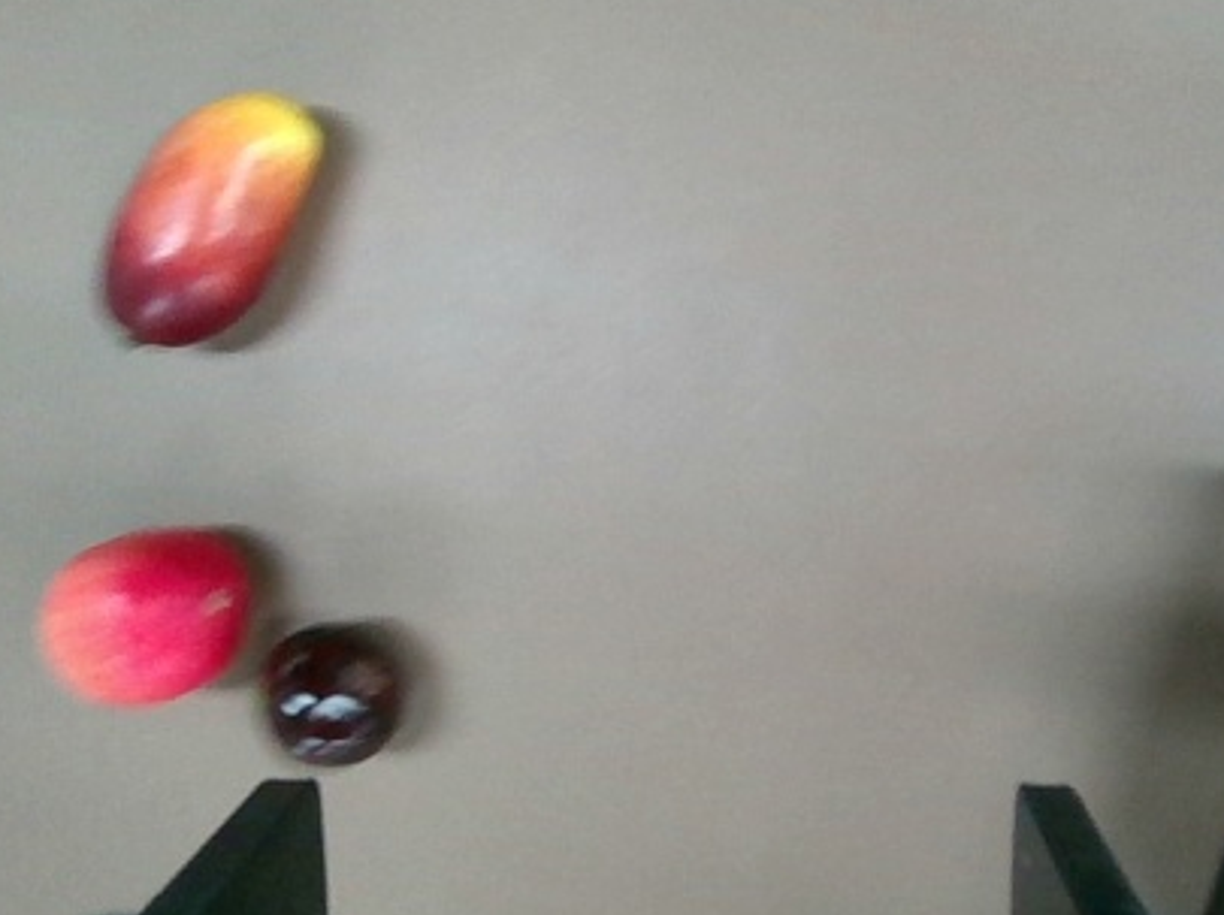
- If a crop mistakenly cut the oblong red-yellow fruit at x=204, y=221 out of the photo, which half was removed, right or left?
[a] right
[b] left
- [b] left
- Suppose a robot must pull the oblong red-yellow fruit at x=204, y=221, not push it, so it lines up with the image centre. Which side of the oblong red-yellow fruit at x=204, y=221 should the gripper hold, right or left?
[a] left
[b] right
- [b] right
